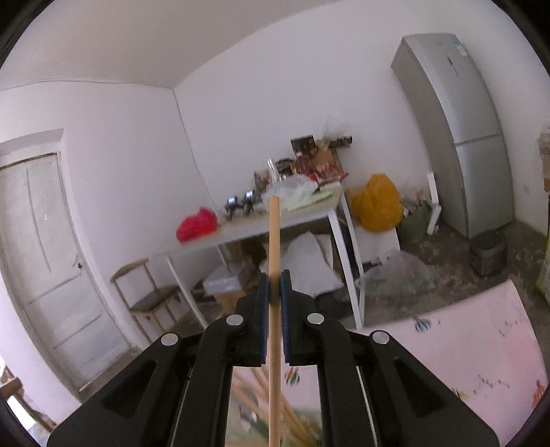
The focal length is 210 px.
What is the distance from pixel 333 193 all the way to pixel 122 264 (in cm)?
167.1

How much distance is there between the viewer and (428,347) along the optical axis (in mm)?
273

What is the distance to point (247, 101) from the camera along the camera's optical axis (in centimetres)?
200.4

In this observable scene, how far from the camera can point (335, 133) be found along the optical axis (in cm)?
162.8

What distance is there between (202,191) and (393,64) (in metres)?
2.55

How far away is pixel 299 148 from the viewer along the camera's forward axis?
1618mm

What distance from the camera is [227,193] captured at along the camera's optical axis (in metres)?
2.41

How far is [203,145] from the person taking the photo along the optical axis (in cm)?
235.9

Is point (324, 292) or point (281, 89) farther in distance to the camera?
point (281, 89)

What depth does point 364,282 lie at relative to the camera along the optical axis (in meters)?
1.17

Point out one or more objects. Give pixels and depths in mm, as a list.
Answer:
- cluttered white table [261, 227]: 925 mm
- wooden stick [274, 248]: 139 mm

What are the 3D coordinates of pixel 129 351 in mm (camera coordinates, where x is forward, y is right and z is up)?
(1324, -1297, -1126)

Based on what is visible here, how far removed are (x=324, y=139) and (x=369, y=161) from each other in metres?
0.47

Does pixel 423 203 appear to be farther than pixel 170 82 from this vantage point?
No

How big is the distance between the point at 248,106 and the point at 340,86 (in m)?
1.00

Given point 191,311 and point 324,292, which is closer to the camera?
point 324,292

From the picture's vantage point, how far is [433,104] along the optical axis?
1006 mm

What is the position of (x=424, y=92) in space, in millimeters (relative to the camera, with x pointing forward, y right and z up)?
(1047, 1146, 1019)
